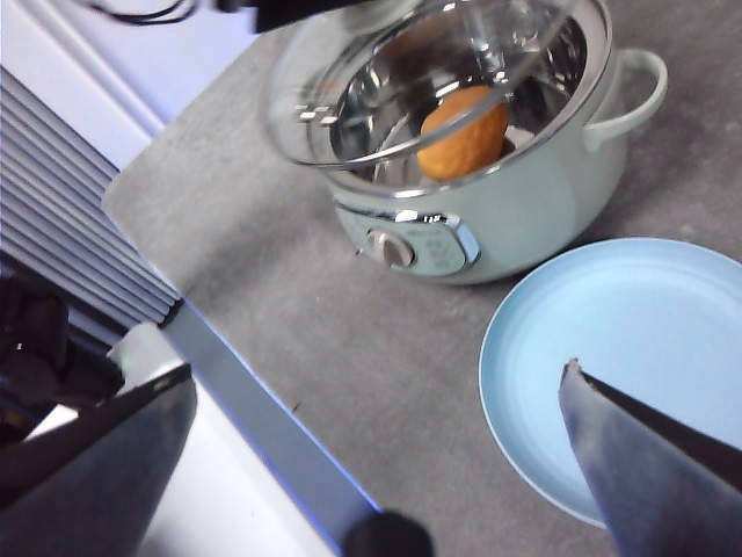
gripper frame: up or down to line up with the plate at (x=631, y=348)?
down
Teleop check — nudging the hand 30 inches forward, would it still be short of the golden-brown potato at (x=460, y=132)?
no
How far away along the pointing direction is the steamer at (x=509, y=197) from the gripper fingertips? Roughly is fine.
9 inches
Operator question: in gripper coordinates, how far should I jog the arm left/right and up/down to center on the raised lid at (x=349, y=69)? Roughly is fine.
1 inch to the left; 3 inches up
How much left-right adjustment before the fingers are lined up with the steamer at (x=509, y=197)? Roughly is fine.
3 inches to the right
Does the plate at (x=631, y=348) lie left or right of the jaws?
right
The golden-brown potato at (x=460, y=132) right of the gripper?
yes
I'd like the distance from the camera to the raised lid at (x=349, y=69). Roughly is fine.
19 inches
